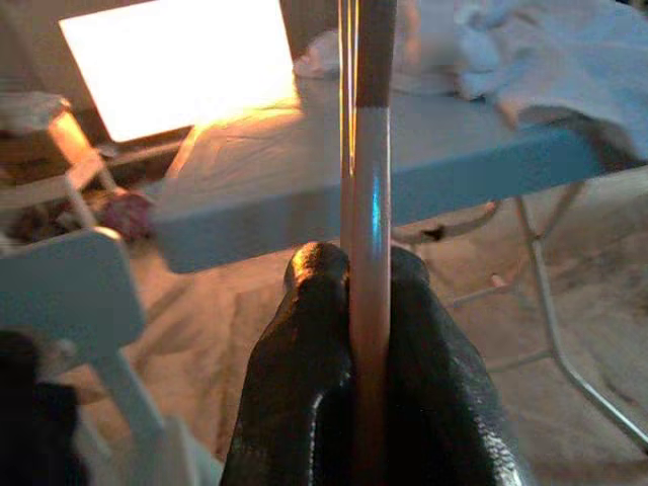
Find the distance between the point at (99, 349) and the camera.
57 centimeters
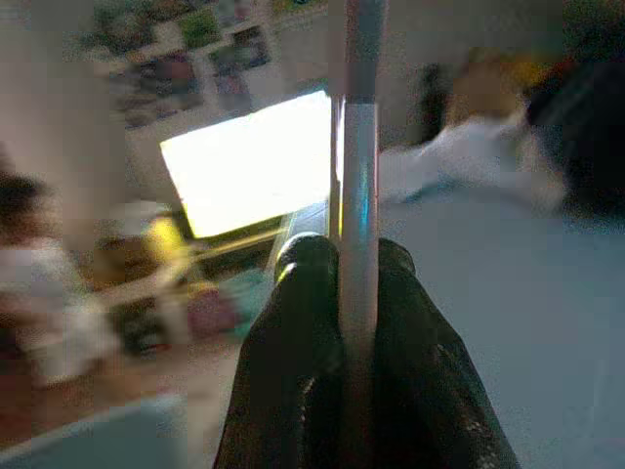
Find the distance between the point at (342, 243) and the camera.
7 centimeters
